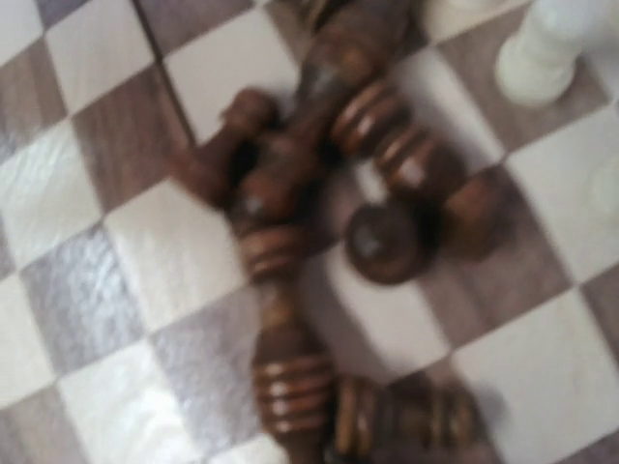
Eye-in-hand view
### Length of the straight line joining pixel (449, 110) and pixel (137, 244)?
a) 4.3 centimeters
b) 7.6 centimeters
b

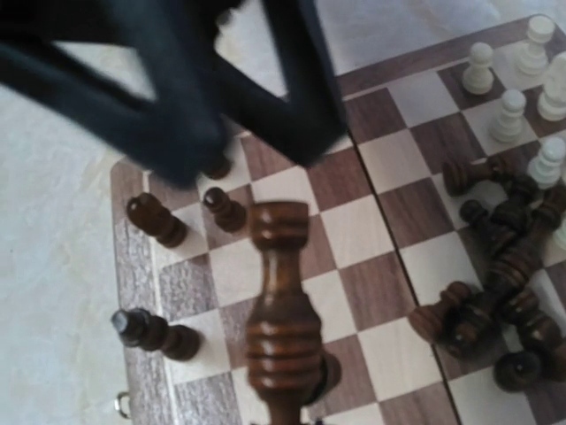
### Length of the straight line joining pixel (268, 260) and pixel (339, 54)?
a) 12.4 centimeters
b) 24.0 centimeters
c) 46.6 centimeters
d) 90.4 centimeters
b

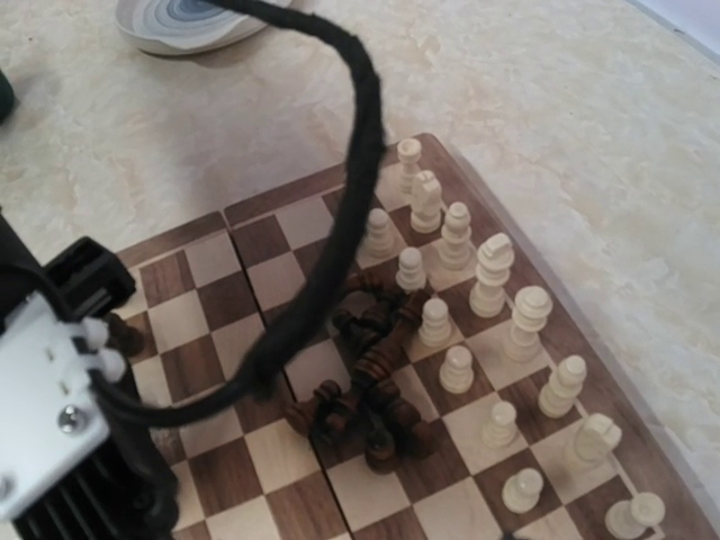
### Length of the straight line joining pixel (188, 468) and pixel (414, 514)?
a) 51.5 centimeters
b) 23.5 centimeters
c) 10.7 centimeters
c

